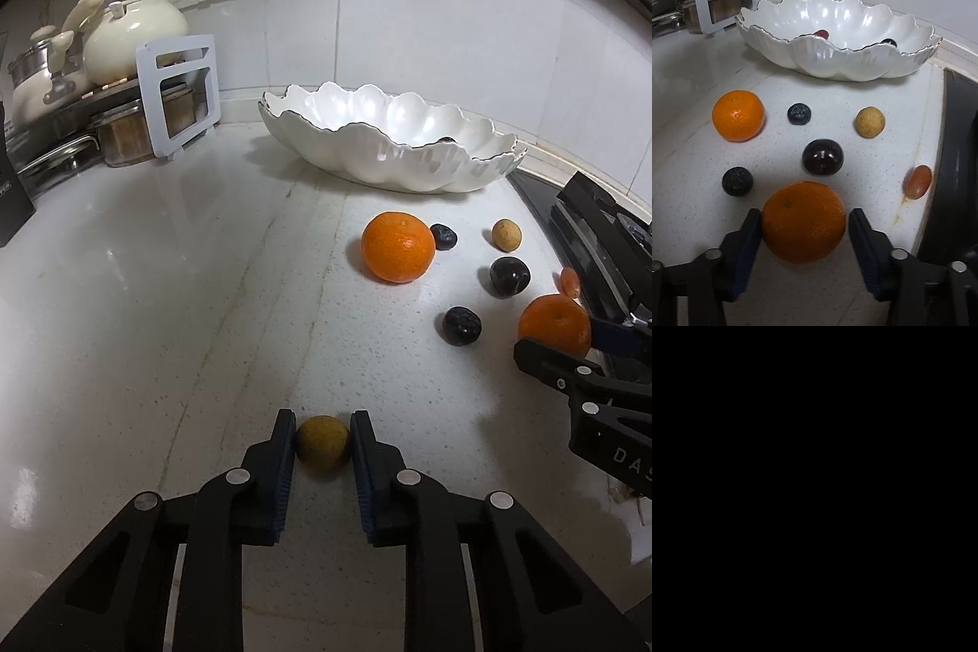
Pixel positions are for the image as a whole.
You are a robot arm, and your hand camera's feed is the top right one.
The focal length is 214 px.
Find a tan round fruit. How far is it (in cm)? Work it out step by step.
Pixel: (870, 123)
Edges: (858, 111), (880, 133)
Span in pixels = √((880 − 858)² + (133 − 111)²) = 31 px
Real span ≈ 2.6 cm
Distance from the camera = focal length × real span / span in pixels = 214 × 2.6 / 31 = 17.9 cm
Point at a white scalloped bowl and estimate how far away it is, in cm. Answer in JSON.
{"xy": [837, 63], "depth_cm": 18.4}
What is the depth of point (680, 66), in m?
0.292
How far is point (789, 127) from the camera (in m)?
0.191
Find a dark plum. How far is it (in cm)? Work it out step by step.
Pixel: (822, 157)
Edges: (802, 157), (843, 157)
Span in pixels = 843 − 802 = 41 px
Real span ≈ 2.9 cm
Distance from the camera = focal length × real span / span in pixels = 214 × 2.9 / 41 = 15.1 cm
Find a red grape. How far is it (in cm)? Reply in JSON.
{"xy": [917, 182], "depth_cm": 13.9}
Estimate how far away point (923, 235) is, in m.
0.123
